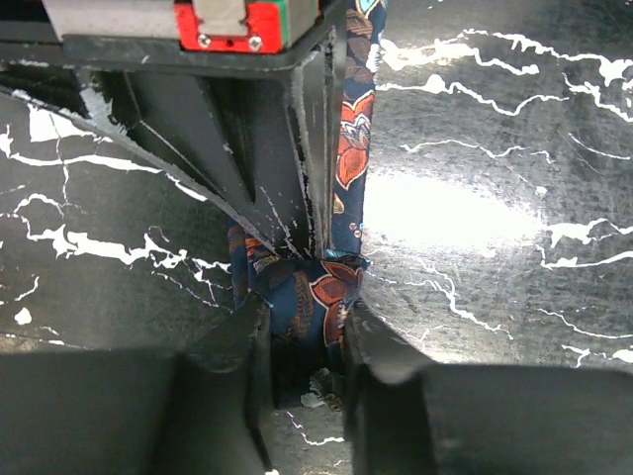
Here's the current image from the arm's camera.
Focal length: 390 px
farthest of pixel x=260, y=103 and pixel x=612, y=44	pixel x=612, y=44
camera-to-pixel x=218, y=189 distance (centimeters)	11.6
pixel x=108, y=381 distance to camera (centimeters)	3.2
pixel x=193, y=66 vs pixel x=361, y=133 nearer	pixel x=193, y=66
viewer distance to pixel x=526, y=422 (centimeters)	3.1
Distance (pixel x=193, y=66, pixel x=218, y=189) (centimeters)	4.6
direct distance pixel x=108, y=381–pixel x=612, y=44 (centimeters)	19.8
